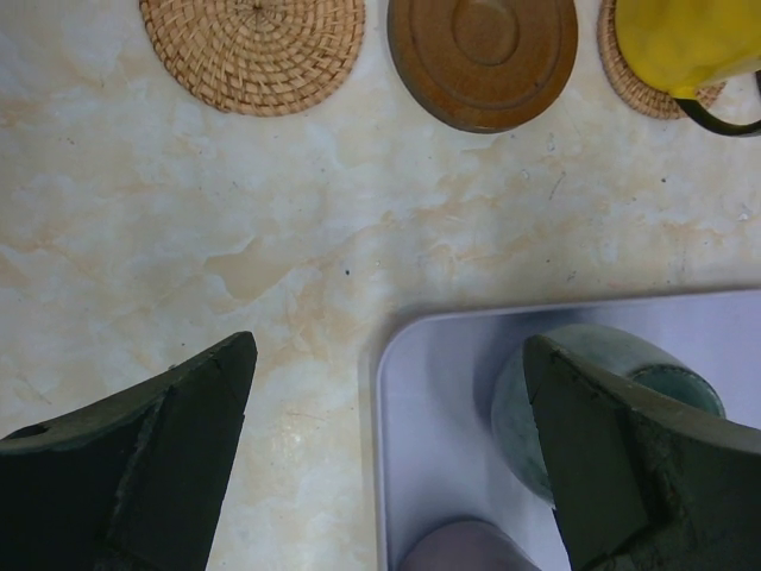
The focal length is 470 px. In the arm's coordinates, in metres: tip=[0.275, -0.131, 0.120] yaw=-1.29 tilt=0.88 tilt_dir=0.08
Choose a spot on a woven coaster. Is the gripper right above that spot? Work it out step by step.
Woven coaster: at (265, 58)
Spot straight below the gripper: (347, 319)
Offset right in the image ≈ -0.041 m
Offset up in the image ≈ 0.131 m
Image right, in the arm's axes = (cos(yaw), sin(yaw)) = (cos(-1.29), sin(-1.29)) = (0.277, -0.961)
Image up, in the arm's axes = (-sin(yaw), cos(yaw)) = (0.961, 0.277)
Move = offset right × image right + offset up × image up = -0.041 × (0.277, -0.961) + 0.131 × (0.961, 0.277) = (0.115, 0.076) m
New position = tip + move = (0.275, -0.131) + (0.115, 0.076) = (0.390, -0.055) m
Distance to move = √(0.115² + 0.076²) = 0.138 m
Lined up (within 0.02 m)? 0.138 ≥ 0.02, so no
